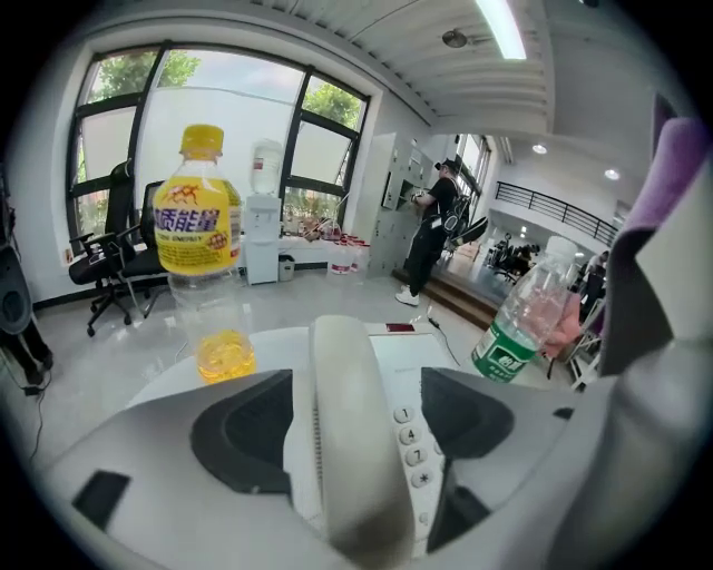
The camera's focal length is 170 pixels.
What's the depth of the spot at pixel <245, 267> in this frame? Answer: 64.9in
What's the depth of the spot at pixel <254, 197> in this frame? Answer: 47.4in
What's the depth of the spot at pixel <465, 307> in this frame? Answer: 76.3in
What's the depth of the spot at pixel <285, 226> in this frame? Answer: 75.6in
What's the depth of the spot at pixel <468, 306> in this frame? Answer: 77.9in
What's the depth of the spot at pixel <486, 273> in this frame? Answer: 141.7in
